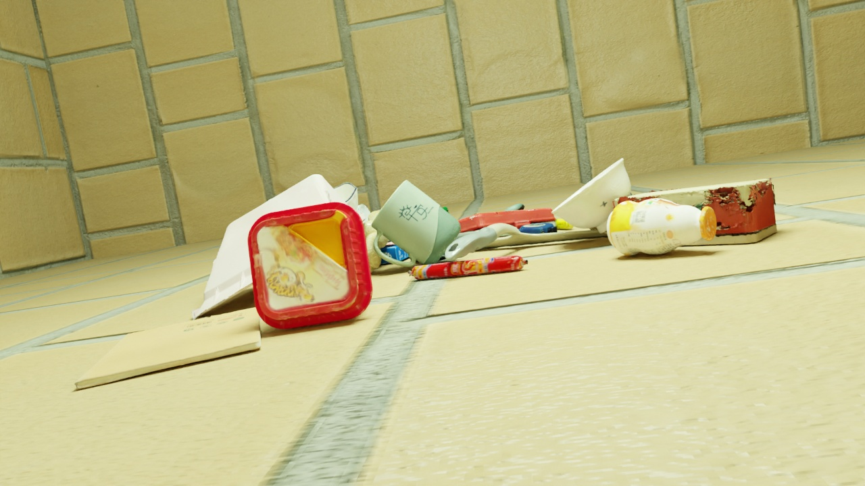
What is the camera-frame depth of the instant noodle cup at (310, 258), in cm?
64.6
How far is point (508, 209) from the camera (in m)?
1.152
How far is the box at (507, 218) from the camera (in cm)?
104.1
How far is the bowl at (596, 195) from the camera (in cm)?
84.0
